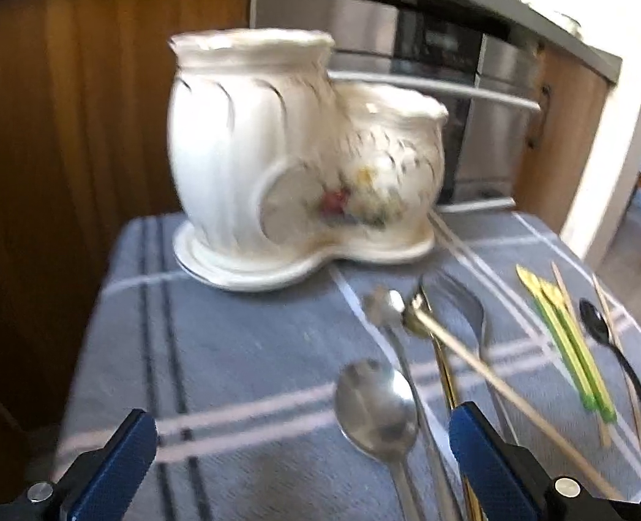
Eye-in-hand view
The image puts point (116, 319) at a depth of 8.2 in.
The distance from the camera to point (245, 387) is 7.1 in.
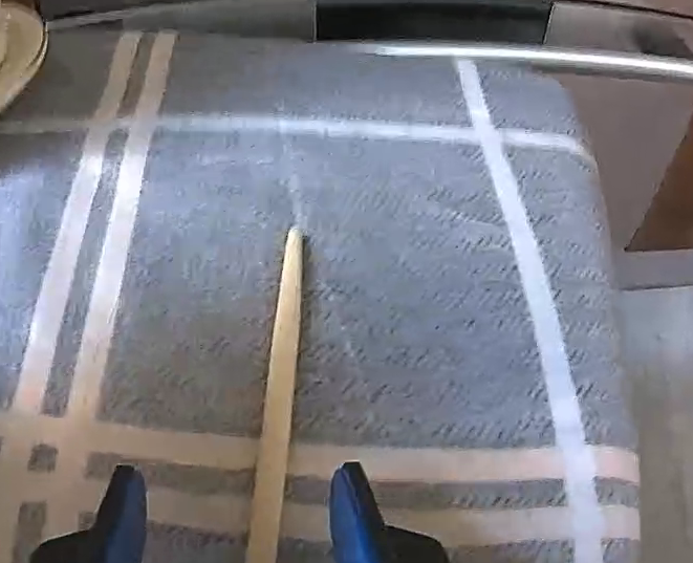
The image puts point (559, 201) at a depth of 7.8 in.
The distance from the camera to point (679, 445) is 28.3 in.
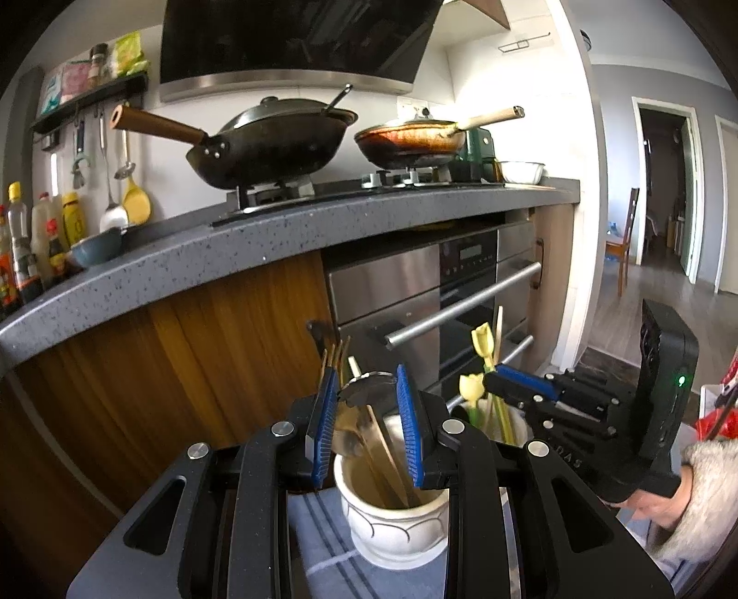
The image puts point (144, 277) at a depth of 8.1 in.
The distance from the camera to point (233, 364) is 12.3 in.
